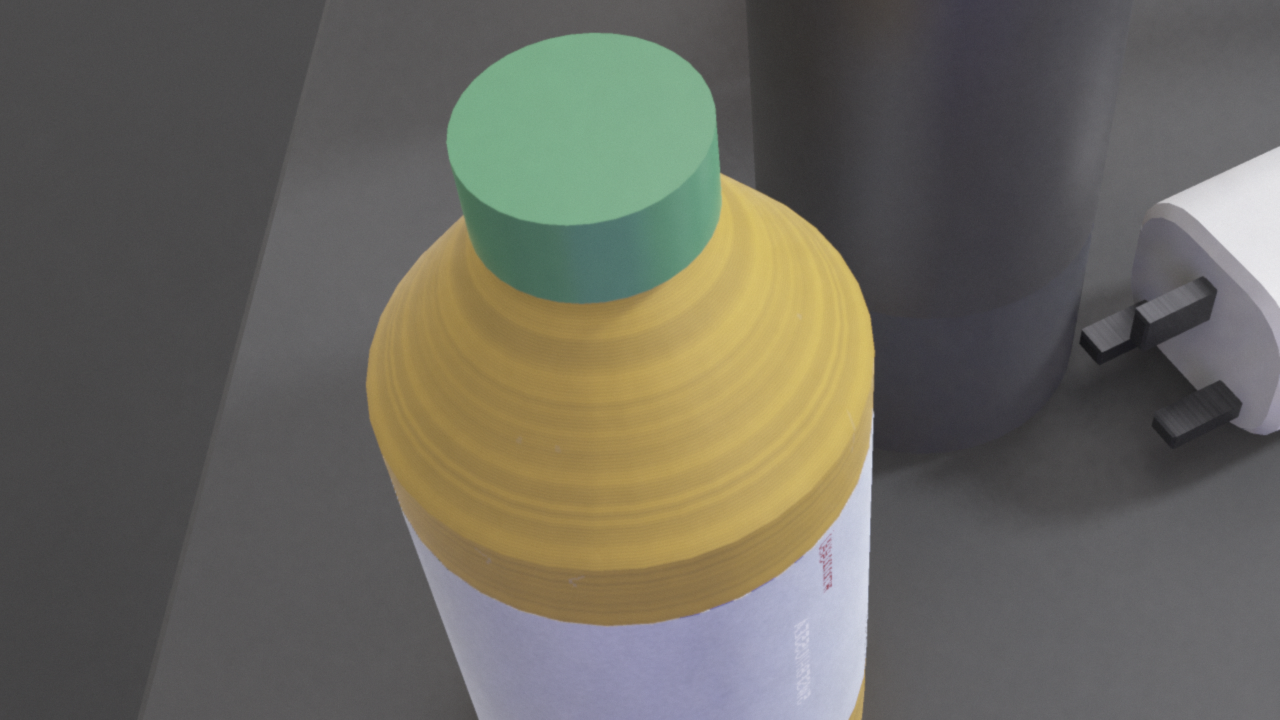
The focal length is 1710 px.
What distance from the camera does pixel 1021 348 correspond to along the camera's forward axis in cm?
29.9

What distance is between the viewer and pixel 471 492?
0.669 ft

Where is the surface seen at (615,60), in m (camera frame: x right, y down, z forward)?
(-0.003, -0.034, 0.195)

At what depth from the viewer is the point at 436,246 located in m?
0.220

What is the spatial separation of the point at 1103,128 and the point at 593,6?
0.164m

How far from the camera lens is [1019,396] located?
311 millimetres

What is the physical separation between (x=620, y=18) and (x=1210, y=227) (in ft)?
0.515

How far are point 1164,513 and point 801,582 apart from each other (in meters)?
0.113

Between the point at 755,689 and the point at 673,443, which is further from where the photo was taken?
the point at 755,689

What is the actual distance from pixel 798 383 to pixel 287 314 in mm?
175

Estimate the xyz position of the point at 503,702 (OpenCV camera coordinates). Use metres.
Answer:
(-0.020, 0.049, 0.244)

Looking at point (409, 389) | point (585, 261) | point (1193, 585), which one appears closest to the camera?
point (585, 261)

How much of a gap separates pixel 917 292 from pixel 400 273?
0.122 m

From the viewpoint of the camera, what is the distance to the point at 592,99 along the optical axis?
19.1 centimetres

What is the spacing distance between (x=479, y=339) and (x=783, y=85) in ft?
0.278

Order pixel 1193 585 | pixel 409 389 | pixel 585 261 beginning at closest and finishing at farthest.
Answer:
pixel 585 261 < pixel 409 389 < pixel 1193 585

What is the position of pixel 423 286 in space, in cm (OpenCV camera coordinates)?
(-2.7, -0.9, 21.3)

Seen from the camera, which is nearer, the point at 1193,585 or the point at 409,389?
the point at 409,389

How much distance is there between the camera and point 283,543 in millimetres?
319

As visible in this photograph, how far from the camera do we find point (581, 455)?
197 millimetres

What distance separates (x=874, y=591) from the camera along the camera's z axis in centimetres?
30.1

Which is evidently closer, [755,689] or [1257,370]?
[755,689]

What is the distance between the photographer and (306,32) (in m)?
1.765
